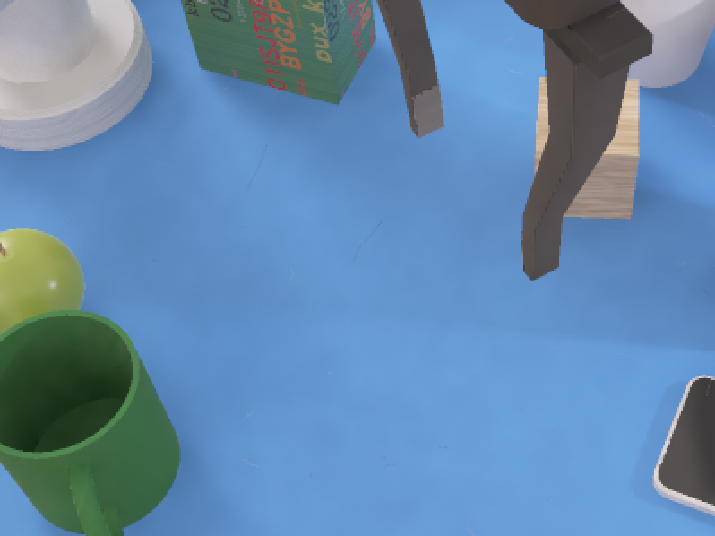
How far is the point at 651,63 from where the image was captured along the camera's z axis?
28.96 inches

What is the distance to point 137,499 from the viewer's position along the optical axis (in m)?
0.605

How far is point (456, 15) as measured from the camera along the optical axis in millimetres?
810

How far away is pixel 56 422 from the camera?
2.142 feet

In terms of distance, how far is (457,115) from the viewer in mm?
758

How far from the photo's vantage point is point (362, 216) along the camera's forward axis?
0.719 m
